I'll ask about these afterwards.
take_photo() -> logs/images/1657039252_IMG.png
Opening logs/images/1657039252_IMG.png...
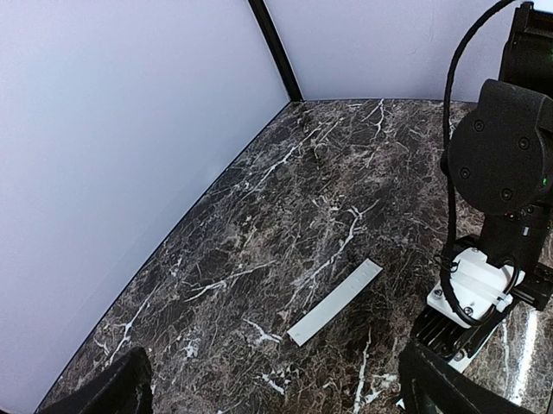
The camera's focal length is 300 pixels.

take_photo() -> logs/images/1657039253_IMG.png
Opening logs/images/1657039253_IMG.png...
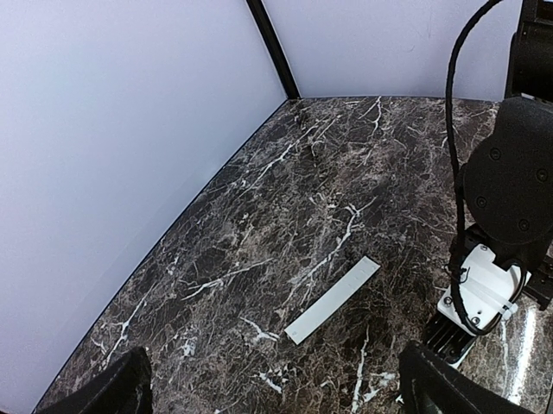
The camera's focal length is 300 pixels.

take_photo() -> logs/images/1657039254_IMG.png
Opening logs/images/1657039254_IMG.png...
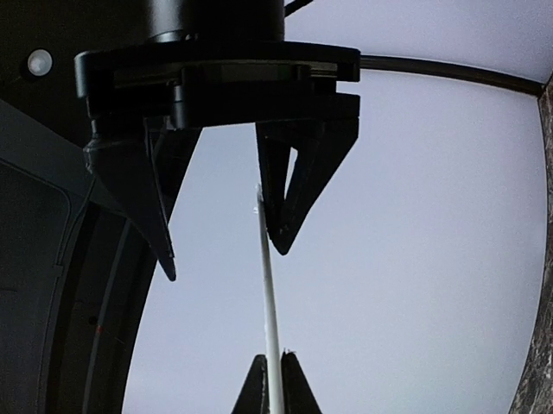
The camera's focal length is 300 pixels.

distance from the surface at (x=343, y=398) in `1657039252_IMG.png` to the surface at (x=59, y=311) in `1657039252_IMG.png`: 0.537 m
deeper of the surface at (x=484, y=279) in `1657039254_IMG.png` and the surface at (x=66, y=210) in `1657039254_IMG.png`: the surface at (x=66, y=210) in `1657039254_IMG.png`
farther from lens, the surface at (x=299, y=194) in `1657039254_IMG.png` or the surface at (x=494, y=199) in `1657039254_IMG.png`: the surface at (x=494, y=199) in `1657039254_IMG.png`
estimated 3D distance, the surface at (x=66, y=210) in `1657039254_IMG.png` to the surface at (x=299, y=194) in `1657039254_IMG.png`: 2.357 m
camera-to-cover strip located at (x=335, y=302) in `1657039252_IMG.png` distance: 0.369 m
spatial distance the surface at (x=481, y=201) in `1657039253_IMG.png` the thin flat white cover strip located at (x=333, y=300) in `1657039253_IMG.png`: 0.270 m
